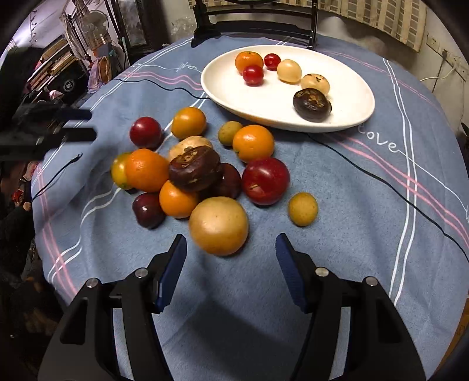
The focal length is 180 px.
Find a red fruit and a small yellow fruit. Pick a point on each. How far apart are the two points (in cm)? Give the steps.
Red fruit: pixel (266, 178), depth ≈ 13.2 cm
Small yellow fruit: pixel (302, 205), depth ≈ 13.1 cm
Gap in the image plane ≈ 3.5 cm
Depth gap = 13.2 - 13.1 = 0.1 cm
Distance = sqrt(gap in the image plane^2 + depth gap^2) = sqrt(3.5^2 + 0.1^2) = 3.5 cm
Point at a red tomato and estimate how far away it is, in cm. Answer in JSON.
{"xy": [253, 74], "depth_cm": 21.6}
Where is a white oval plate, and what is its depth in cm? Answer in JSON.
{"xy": [267, 103], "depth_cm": 21.1}
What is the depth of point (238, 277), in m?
0.127
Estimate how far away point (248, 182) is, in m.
0.139
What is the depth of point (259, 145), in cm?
15.4
